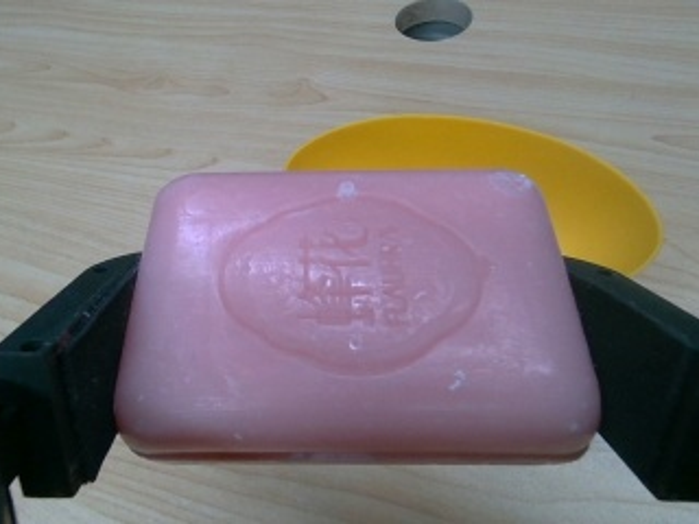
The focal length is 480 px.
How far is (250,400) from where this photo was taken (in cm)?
6.9

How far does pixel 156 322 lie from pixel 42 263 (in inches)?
8.44

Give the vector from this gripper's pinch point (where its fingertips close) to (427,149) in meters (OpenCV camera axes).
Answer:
(0.033, -0.052, 0.083)

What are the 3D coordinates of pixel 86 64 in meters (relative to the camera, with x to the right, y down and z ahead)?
(-0.198, -0.149, 0.339)

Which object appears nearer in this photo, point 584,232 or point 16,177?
point 584,232

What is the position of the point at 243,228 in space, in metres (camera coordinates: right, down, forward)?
(-0.019, -0.006, 0.082)

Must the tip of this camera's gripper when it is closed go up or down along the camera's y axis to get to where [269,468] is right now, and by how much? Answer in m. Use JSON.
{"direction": "down", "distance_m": 0.072}

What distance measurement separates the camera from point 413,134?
0.638 ft

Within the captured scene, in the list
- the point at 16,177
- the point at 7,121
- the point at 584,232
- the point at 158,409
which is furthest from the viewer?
the point at 7,121

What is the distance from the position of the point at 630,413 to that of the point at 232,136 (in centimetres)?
25.1

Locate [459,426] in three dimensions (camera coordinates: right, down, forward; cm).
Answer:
(1.6, 2.4, 7.0)

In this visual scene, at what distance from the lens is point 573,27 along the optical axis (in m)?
0.298

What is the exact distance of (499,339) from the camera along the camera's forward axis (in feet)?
0.244

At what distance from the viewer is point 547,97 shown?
268 mm

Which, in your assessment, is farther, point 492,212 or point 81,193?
point 81,193

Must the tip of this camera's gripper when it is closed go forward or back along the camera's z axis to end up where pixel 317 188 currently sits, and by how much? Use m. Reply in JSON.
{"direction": "back", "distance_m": 0.027}

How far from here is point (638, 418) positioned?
74mm

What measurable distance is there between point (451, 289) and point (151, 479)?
0.521ft

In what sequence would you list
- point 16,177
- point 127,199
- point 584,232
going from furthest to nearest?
1. point 16,177
2. point 127,199
3. point 584,232

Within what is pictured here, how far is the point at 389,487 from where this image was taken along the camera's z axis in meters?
0.171

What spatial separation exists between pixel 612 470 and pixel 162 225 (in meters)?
0.169

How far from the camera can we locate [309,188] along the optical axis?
0.086 m

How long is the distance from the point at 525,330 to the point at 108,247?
229 mm

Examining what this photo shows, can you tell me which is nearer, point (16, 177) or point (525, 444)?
point (525, 444)

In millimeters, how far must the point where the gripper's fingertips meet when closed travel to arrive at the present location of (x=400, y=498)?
97

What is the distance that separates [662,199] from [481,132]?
0.099m

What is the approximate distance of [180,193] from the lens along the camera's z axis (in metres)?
0.085
